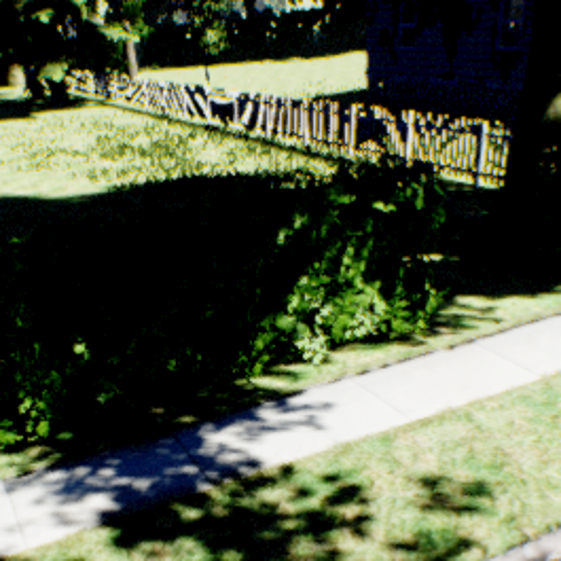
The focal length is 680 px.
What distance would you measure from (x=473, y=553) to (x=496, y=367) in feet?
10.8

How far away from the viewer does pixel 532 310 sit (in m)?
9.88

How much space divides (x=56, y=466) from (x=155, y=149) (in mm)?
18577

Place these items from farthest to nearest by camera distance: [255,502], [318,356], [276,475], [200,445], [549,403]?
[318,356] > [549,403] > [200,445] > [276,475] > [255,502]

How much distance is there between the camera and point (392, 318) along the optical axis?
8.68 metres

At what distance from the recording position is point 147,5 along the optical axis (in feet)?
36.1

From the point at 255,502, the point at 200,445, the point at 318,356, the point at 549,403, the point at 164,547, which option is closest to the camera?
the point at 164,547

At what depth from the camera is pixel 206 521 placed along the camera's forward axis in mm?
5542

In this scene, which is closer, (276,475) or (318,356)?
(276,475)

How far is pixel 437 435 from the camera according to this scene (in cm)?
676

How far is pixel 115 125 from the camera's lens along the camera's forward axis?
30.5 m

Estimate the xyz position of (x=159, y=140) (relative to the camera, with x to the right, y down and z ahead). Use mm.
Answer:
(-4431, -4764, 25671)

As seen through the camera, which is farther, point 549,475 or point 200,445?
point 200,445

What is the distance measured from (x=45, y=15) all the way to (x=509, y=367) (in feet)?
104

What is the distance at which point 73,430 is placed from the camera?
7231mm

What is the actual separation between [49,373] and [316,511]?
3.13 meters

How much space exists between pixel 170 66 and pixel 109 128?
3582 cm

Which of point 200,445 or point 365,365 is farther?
point 365,365

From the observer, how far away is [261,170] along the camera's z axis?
19925mm

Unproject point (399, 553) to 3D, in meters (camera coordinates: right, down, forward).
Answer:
(0.94, 2.16, 5.14)

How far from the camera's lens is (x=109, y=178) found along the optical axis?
20004mm

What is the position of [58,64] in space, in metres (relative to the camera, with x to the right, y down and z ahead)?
(-11.10, -10.26, 35.55)

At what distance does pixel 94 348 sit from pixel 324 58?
2113 inches
